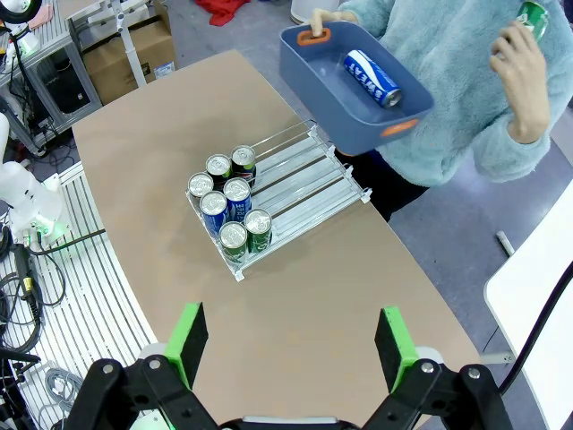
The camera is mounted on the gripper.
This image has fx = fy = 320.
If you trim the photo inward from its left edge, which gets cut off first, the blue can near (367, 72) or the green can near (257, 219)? the green can
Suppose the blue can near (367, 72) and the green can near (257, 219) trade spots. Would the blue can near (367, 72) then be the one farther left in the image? yes
